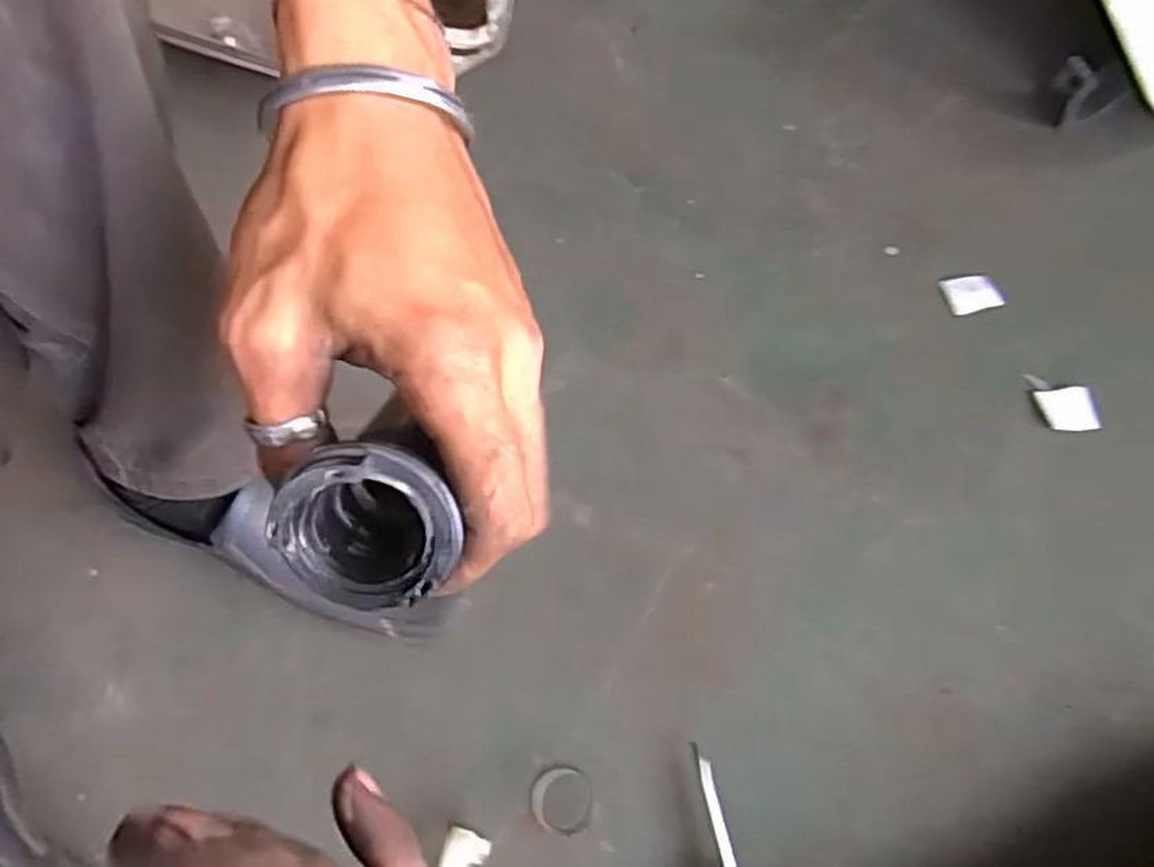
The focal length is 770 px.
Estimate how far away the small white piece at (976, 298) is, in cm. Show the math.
Opposite edges: (945, 302), (998, 288)
Real span ≈ 3.9 cm
Span in the image = √((998 − 945)² + (302 − 288)²) = 55 px
Distance = focal length × real span / span in the image = 770 × 3.9 / 55 = 54.6 cm
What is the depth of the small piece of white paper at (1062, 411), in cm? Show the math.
Opposite edges: (1032, 391), (1101, 428)
Real span ≈ 5.3 cm
Span in the image = √((1101 − 1032)² + (428 − 391)²) = 78 px
Distance = focal length × real span / span in the image = 770 × 5.3 / 78 = 52.3 cm
